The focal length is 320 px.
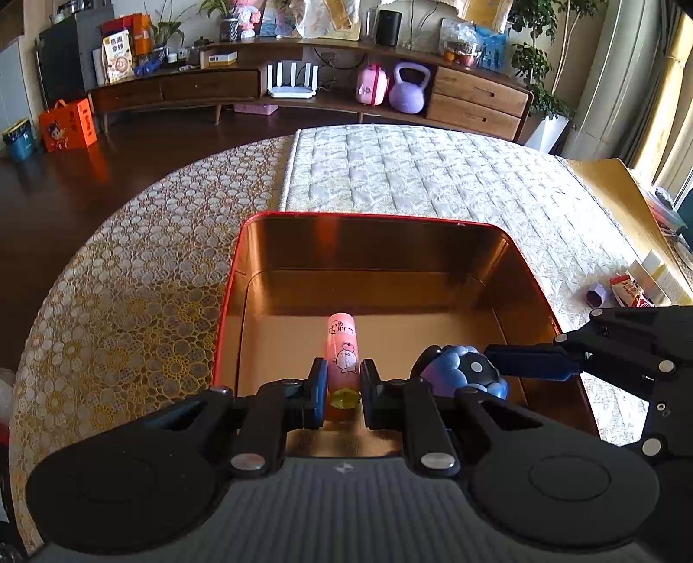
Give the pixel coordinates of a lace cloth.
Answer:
(130,282)

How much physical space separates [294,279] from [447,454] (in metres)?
0.185

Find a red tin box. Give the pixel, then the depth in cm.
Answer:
(442,223), 20.8 cm

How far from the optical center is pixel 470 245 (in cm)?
22.3

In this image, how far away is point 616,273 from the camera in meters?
0.305

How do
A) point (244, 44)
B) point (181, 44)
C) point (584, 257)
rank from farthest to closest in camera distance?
1. point (181, 44)
2. point (244, 44)
3. point (584, 257)

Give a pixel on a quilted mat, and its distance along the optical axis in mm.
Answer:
(412,173), 370 mm

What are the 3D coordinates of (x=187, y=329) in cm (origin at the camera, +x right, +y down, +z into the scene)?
(-10.9, 2.8, 20.9)

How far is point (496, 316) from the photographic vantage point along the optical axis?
0.732 ft

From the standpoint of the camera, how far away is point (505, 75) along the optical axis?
1.362 m

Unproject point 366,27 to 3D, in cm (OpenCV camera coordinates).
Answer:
(12.4, -137.2, 129.5)

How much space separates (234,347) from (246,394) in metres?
0.030

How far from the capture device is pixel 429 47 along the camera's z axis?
137.7cm

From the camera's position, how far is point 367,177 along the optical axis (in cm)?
35.0

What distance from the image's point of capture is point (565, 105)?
1263 mm

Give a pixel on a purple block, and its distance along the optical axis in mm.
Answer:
(597,296), 251 mm

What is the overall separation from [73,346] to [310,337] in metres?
0.189

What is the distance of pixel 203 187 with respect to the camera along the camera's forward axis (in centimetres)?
32.2

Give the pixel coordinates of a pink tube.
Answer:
(342,351)

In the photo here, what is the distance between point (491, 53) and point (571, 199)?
5.078ft

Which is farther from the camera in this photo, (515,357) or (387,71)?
(387,71)

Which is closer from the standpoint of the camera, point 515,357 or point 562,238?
point 515,357
